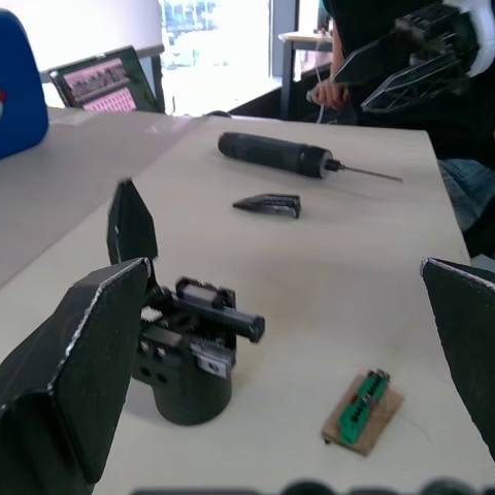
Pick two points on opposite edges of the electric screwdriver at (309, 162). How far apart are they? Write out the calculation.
Real span ≈ 3.7 cm
Endpoints: (306, 176), (313, 147)
Apparent span = √((313 − 306)² + (176 − 147)²) = 30 px
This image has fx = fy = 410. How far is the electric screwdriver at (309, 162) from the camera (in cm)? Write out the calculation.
Distance from the camera = focal length × real span ÷ apparent span = 410 × 3.7 ÷ 30 = 50.6 cm
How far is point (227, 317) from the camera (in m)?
0.215
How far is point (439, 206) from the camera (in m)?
0.465
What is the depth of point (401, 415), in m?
0.239
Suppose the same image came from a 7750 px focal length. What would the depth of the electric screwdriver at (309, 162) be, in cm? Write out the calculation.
Distance from the camera = focal length × real span ÷ apparent span = 7750 × 3.7 ÷ 30 = 955.8 cm
